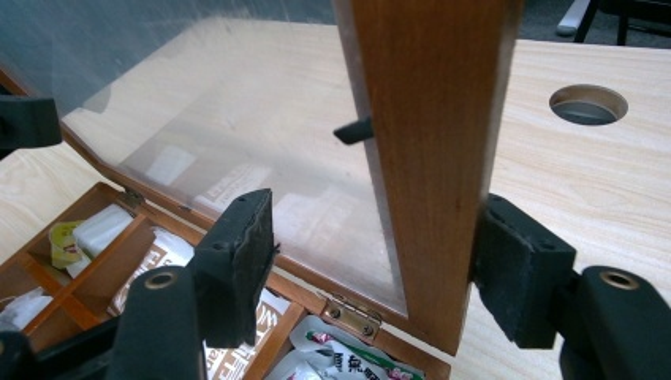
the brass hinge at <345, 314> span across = 0.5 in
